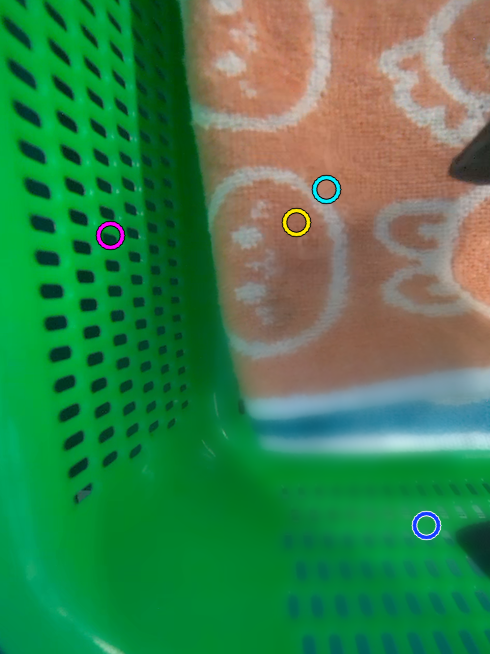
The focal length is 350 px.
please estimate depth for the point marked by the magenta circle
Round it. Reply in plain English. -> About 11 cm from the camera.
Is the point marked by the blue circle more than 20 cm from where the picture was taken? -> No
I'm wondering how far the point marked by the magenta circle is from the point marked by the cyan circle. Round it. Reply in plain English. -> Roughly 7 cm in a straight line.
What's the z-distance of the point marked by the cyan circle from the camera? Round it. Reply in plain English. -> It's about 12 cm away.
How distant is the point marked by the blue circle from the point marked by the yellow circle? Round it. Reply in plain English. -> About 13 cm, straight-line.
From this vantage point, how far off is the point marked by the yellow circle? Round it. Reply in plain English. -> Roughly 12 cm from the viewpoint.
